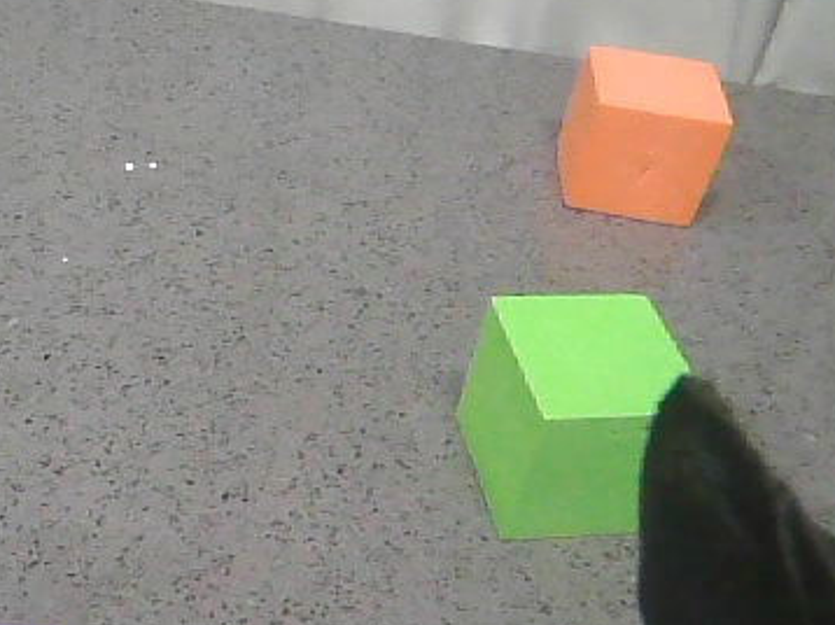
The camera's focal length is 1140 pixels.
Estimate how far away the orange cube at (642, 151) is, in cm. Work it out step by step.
Real span ≈ 8.1 cm
Edges: (632, 215), (658, 54)
Apparent span = √((658 - 632)² + (215 - 54)²) = 163 px
Depth = focal length × real span / apparent span = 1140 × 8.1 / 163 = 56.7 cm
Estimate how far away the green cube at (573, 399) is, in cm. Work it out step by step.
Real span ≈ 8.4 cm
Edges: (571, 297), (577, 535)
Apparent span = √((577 - 571)² + (535 - 297)²) = 238 px
Depth = focal length × real span / apparent span = 1140 × 8.4 / 238 = 40.2 cm
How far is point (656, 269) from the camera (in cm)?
53.7
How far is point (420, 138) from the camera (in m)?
0.603
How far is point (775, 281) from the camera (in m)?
0.540
